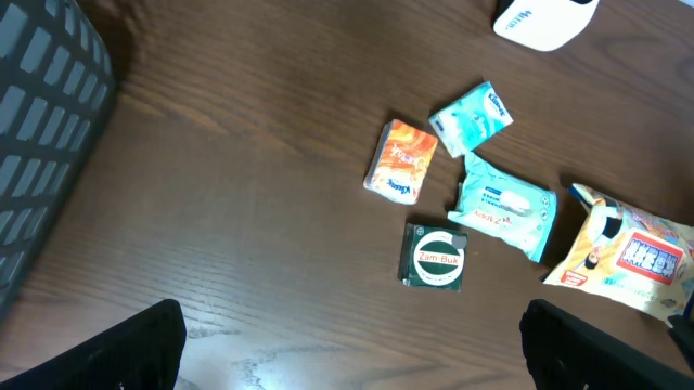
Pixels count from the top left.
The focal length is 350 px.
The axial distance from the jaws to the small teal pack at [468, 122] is 29.3 cm.
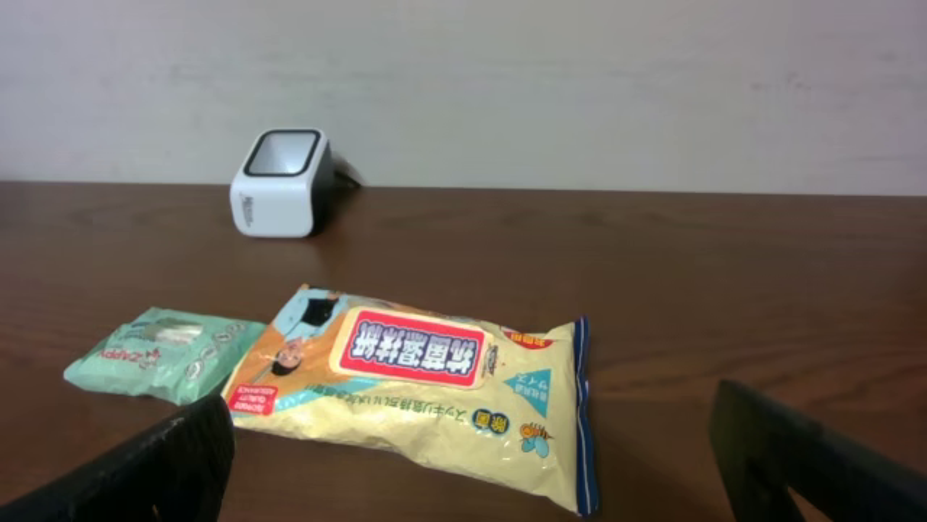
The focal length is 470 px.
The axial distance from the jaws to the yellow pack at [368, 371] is 14.8 cm.
